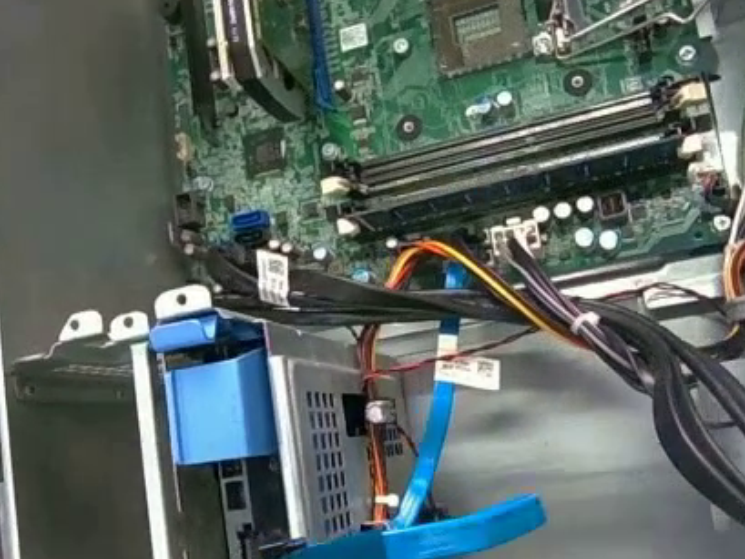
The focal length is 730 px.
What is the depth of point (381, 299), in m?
0.263
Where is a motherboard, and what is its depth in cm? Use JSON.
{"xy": [483, 82], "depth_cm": 32.2}
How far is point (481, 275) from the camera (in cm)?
26.5
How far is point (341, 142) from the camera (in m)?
0.342
